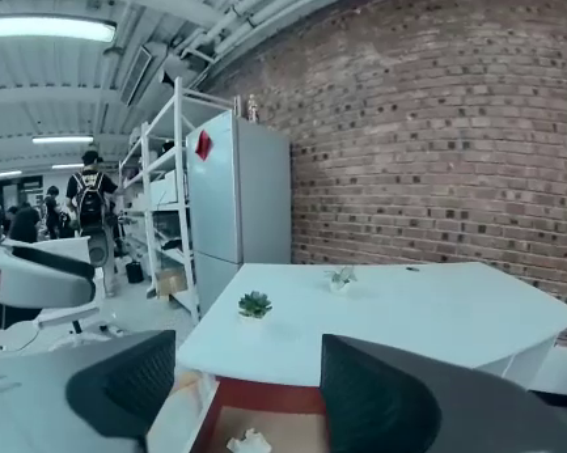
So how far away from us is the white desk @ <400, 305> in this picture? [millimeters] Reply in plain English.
The distance from the camera to the white desk @ <400, 305> is 494 millimeters.
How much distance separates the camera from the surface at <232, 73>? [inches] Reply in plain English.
The camera is separated from the surface at <232, 73> by 67.6 inches.
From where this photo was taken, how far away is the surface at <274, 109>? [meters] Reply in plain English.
From the viewpoint of this photo, the surface at <274, 109> is 1.483 meters away.
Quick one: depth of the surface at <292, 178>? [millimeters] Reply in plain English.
The surface at <292, 178> sits 1471 millimeters from the camera.
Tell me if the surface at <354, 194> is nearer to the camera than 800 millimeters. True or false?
false
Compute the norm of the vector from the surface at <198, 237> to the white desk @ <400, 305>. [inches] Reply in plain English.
As the crow flies, the surface at <198, 237> to the white desk @ <400, 305> is 46.4 inches.
